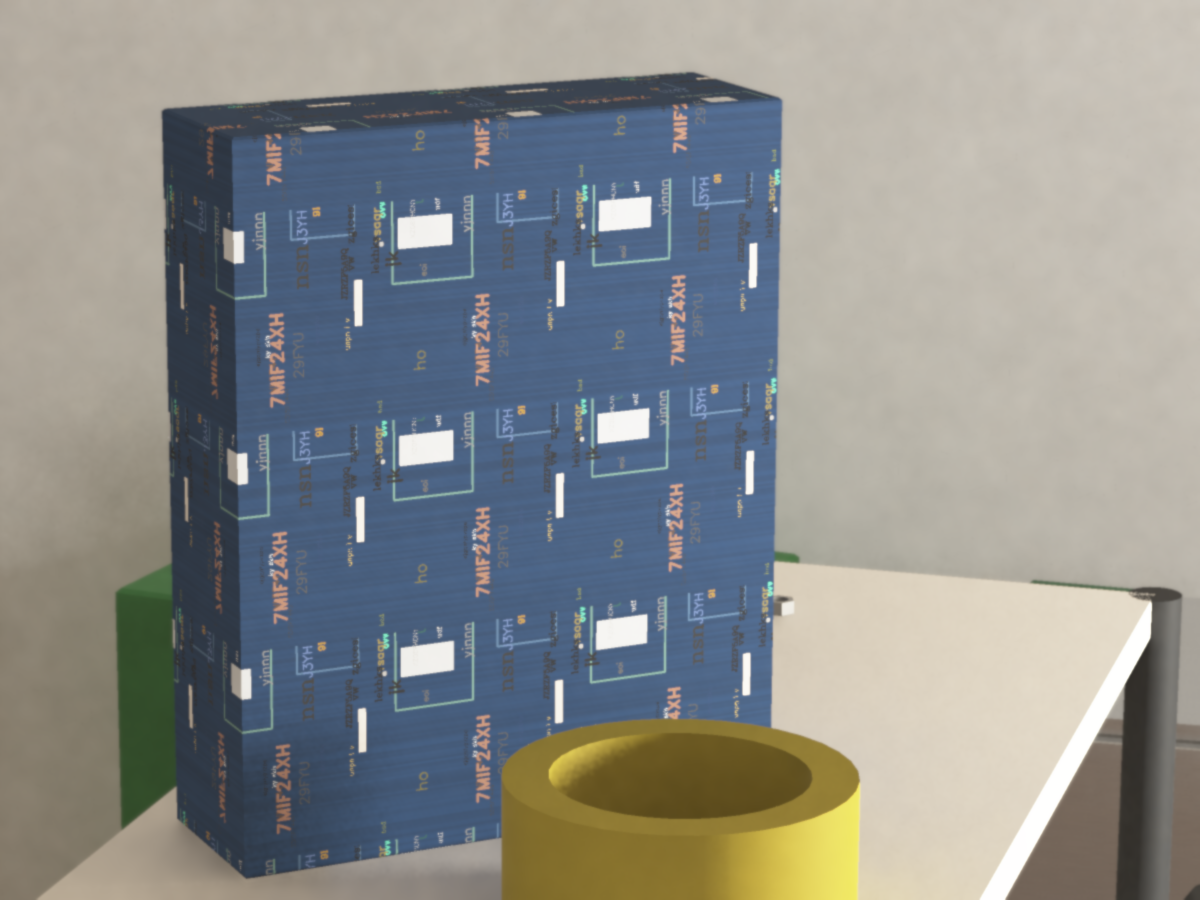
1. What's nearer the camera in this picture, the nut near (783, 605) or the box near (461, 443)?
The box
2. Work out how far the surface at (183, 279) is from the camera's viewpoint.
Approx. 115.8 centimeters
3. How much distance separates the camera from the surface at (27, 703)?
Approx. 408.2 centimeters
